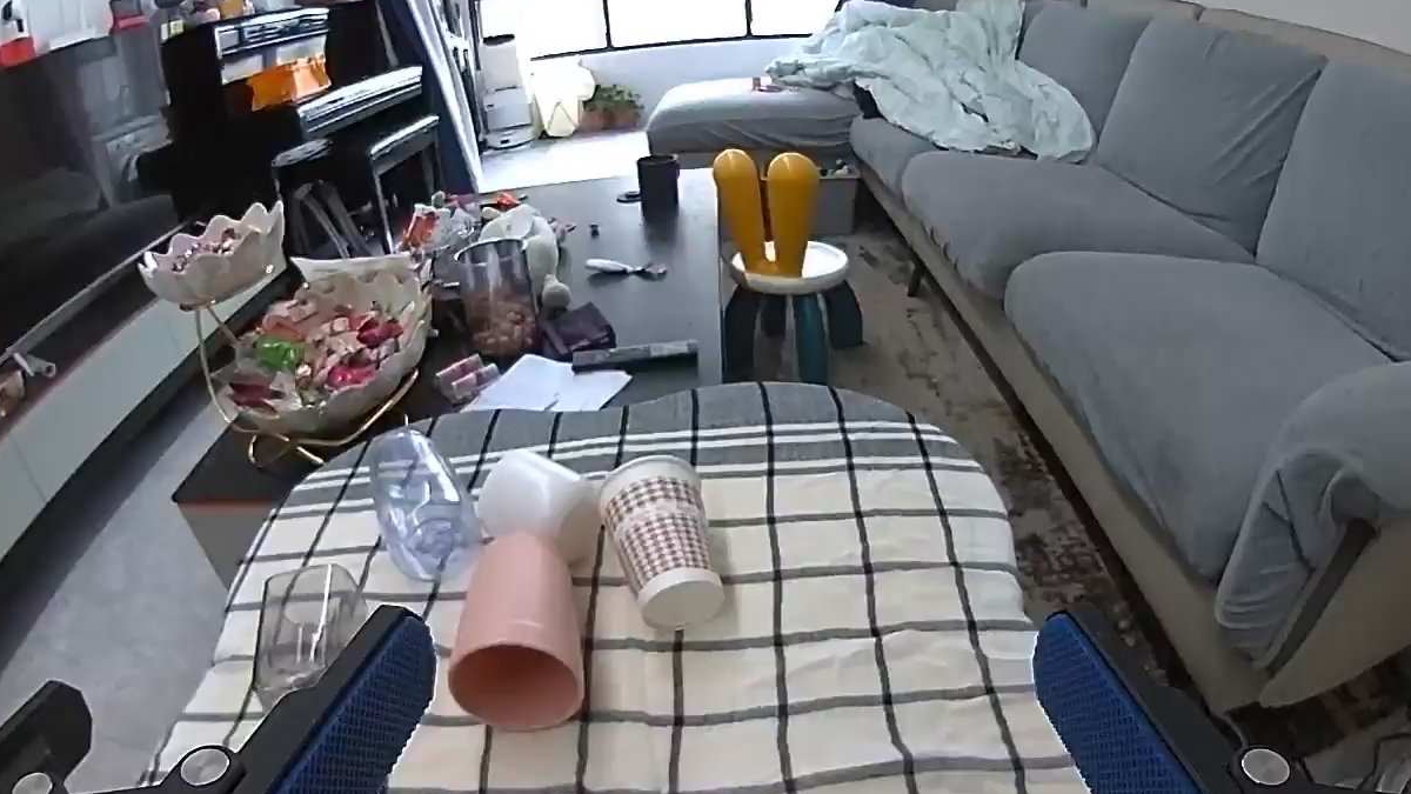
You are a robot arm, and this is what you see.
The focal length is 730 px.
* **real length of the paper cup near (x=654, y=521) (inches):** 4.1
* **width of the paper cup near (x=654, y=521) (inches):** 2.1
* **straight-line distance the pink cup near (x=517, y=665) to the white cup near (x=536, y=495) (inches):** 4.4
